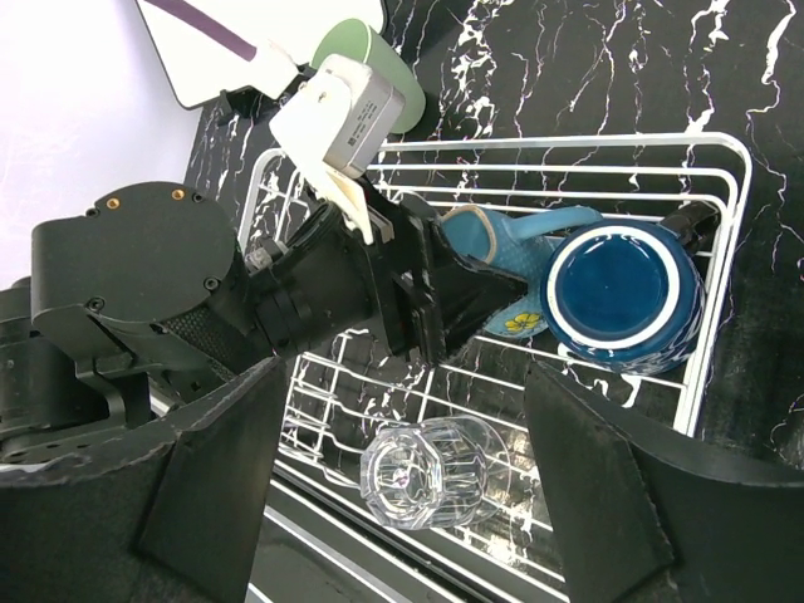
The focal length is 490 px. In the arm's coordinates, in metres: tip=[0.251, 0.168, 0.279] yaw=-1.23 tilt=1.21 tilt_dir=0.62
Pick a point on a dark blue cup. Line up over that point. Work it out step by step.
Dark blue cup: pixel (621, 285)
Going straight down, the gripper lands at: (622, 404)
Error right in the picture ≈ 0.031 m
Error up in the picture ≈ 0.059 m
Picture right, in the arm's axes = (cos(yaw), sin(yaw)) = (cos(-1.23), sin(-1.23)) = (0.334, -0.942)
Picture up, in the arm's axes = (-sin(yaw), cos(yaw)) = (0.942, 0.334)
Move = error right × picture right + error up × picture up = 0.031 × (0.334, -0.942) + 0.059 × (0.942, 0.334) = (0.066, -0.009) m
New position = tip + move = (0.251, 0.168) + (0.066, -0.009) = (0.317, 0.159) m
Length of the move = √(0.066² + (-0.009)²) = 0.067 m
Lined up already (within 0.02 m)? 0.067 ≥ 0.02, so no
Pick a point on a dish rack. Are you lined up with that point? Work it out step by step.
Dish rack: pixel (349, 390)
Going straight down, the gripper lands at: (622, 404)
Error right in the picture ≈ -0.265 m
Error up in the picture ≈ 0.024 m
Picture right, in the arm's axes = (cos(yaw), sin(yaw)) = (cos(-1.23), sin(-1.23)) = (0.334, -0.942)
Picture up, in the arm's axes = (-sin(yaw), cos(yaw)) = (0.942, 0.334)
Move = error right × picture right + error up × picture up = -0.265 × (0.334, -0.942) + 0.024 × (0.942, 0.334) = (-0.066, 0.258) m
New position = tip + move = (0.251, 0.168) + (-0.066, 0.258) = (0.185, 0.426) m
Length of the move = √((-0.066)² + 0.258²) = 0.266 m
Lined up (within 0.02 m)? 0.266 ≥ 0.02, so no
